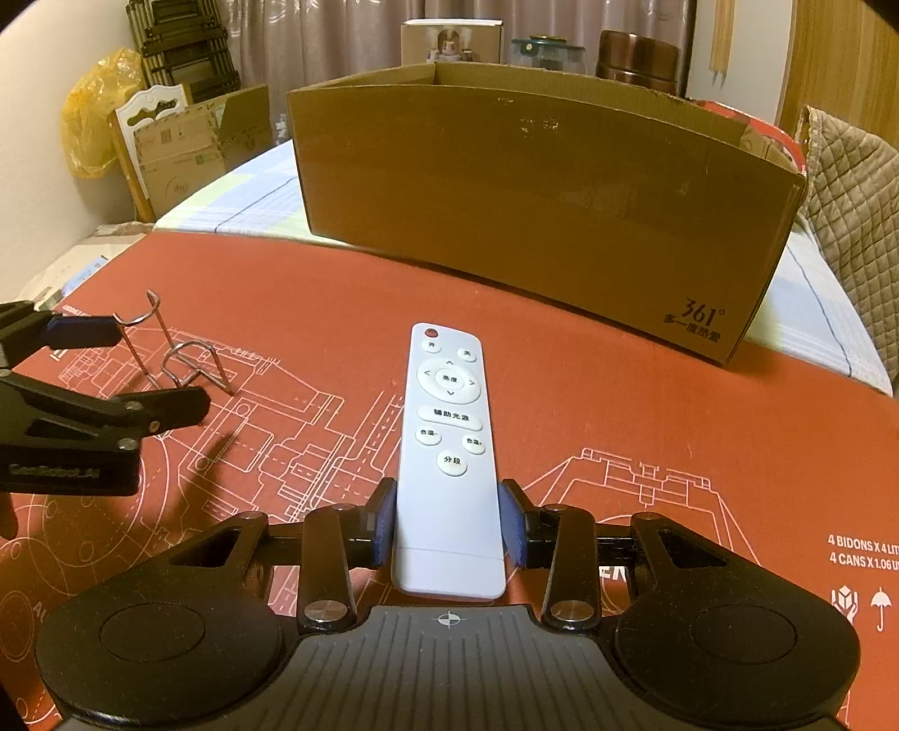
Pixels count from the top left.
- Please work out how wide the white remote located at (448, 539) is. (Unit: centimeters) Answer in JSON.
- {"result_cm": 3.4}
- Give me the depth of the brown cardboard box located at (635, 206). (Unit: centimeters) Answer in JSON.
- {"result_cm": 18.7}
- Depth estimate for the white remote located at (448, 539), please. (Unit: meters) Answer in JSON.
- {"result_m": 0.125}
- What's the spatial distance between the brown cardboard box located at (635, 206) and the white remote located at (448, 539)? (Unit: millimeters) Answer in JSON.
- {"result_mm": 181}
